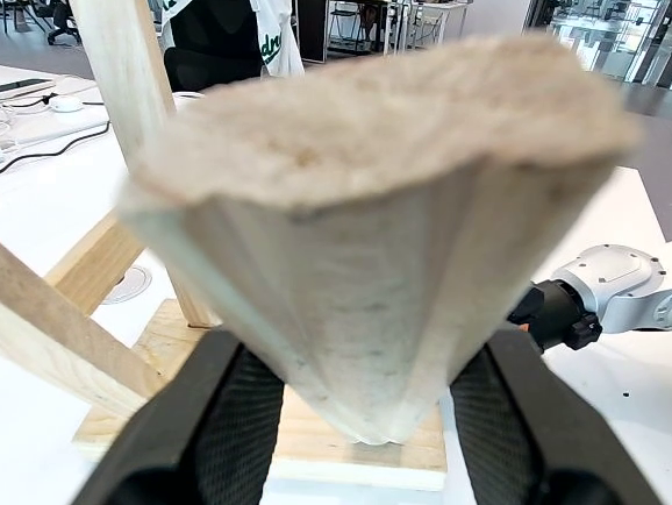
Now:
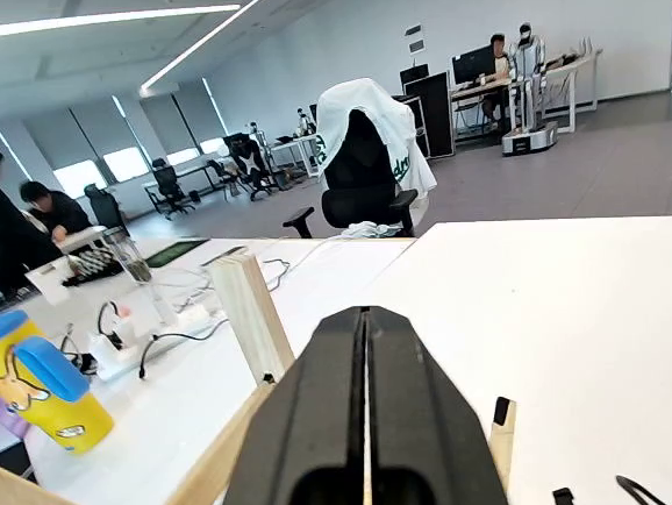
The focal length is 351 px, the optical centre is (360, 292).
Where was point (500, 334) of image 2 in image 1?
hidden
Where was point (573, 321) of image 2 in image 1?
hidden
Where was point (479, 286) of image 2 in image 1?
hidden
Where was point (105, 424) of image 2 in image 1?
out of view
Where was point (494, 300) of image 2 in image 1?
hidden
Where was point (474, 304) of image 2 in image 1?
hidden
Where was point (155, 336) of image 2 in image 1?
out of view
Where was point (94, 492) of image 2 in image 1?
out of view
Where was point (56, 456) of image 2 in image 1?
out of view
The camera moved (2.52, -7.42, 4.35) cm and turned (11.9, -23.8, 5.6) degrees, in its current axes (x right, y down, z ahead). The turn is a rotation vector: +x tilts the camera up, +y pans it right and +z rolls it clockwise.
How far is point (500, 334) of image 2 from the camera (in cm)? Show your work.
Same point in image 1: hidden, so can't triangulate
Depth by eye ≈ 41.1 cm
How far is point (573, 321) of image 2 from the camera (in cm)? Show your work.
Same point in image 1: hidden, so can't triangulate
Depth by eye ≈ 40.1 cm
